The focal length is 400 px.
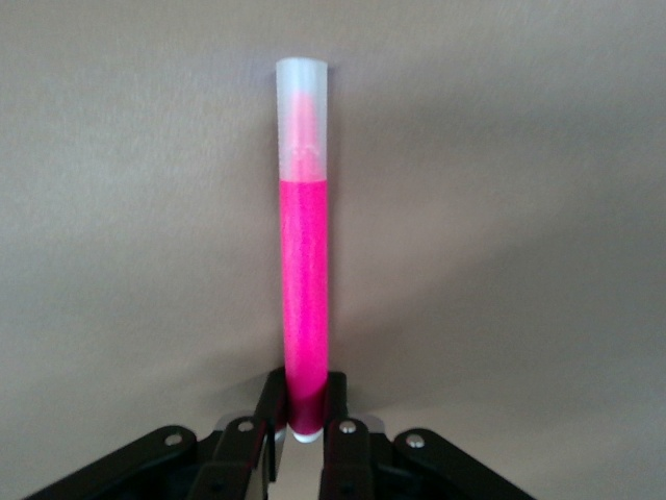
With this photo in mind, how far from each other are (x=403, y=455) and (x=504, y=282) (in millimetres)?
69

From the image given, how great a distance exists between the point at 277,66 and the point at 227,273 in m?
0.069

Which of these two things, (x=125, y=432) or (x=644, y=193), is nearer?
(x=644, y=193)

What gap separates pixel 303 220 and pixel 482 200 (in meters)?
0.060

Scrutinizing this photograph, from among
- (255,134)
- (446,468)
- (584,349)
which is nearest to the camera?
(446,468)

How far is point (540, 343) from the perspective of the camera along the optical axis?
14.8cm

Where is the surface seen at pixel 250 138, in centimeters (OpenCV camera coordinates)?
(-2.7, -3.6, 12.7)

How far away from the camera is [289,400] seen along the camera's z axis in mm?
142

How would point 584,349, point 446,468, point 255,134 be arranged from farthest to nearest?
1. point 584,349
2. point 255,134
3. point 446,468

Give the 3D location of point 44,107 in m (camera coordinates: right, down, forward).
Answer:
(-0.092, -0.045, 0.125)

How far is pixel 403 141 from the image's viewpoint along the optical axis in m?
0.128

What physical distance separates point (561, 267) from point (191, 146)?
131 mm

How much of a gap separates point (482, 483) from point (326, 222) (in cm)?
8.1

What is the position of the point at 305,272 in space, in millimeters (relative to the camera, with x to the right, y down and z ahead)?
(-9, 7, 127)

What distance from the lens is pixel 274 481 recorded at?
129 mm

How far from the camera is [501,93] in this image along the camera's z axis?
0.405ft

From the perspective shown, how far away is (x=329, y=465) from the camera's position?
0.096 meters

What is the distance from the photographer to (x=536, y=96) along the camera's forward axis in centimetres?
12.4

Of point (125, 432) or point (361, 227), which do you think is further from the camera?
point (125, 432)

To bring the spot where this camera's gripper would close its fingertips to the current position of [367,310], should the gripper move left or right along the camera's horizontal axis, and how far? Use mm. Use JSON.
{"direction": "right", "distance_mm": 22}

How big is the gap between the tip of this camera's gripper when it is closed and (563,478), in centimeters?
11.1

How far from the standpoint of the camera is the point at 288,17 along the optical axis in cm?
11.8

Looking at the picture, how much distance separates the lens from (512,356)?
0.149 metres

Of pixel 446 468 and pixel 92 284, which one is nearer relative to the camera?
pixel 446 468

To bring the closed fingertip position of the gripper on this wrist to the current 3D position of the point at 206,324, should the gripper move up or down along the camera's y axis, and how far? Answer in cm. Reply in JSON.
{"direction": "up", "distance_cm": 3.3}

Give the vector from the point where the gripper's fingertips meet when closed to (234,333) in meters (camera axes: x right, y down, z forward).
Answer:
(-0.026, -0.030, -0.017)

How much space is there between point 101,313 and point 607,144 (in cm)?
18.2
